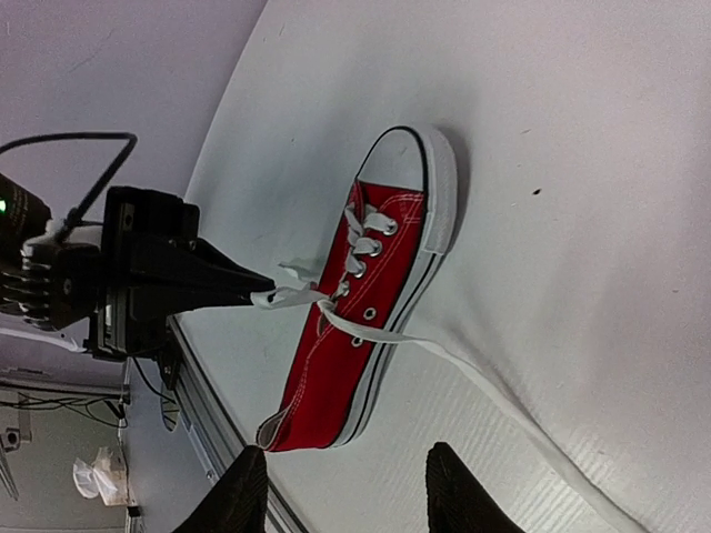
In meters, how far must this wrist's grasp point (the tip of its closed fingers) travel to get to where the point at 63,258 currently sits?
0.141

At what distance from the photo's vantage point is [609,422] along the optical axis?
0.506 feet

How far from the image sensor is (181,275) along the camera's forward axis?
192mm

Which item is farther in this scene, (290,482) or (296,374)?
(290,482)

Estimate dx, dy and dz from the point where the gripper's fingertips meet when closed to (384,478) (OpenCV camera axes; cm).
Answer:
(2.5, 10.3, 15.7)

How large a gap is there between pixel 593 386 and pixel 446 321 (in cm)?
10.4

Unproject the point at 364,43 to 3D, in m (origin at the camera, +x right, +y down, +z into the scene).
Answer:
(0.019, -0.239, 0.361)

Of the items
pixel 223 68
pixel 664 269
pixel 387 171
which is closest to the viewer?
pixel 664 269

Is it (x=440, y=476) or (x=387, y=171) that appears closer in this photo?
(x=440, y=476)

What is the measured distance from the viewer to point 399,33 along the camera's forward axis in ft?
1.067

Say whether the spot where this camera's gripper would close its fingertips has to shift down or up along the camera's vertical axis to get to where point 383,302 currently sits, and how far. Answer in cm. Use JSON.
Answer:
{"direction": "up", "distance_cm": 2.9}

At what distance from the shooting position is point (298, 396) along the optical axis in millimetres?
240

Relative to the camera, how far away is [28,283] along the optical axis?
116mm

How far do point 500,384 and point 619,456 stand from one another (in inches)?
3.27

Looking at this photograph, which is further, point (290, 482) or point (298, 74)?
point (298, 74)

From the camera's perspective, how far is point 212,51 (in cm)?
62.4

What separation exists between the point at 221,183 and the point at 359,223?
390 millimetres

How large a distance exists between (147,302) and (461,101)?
0.827ft

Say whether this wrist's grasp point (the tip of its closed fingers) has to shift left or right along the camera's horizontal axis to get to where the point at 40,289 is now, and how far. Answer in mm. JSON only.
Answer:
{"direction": "left", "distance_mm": 125}

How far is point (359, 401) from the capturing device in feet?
0.848

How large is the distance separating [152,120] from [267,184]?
1.162ft

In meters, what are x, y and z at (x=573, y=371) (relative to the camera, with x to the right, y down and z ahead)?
(0.121, 0.056, 0.175)

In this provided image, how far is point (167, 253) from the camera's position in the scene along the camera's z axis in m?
0.190

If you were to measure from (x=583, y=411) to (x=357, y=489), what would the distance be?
0.600 ft

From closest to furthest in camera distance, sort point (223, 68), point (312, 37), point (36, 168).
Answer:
1. point (312, 37)
2. point (36, 168)
3. point (223, 68)

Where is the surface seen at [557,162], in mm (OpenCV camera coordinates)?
(126, -63, 201)

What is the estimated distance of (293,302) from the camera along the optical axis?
0.215 meters
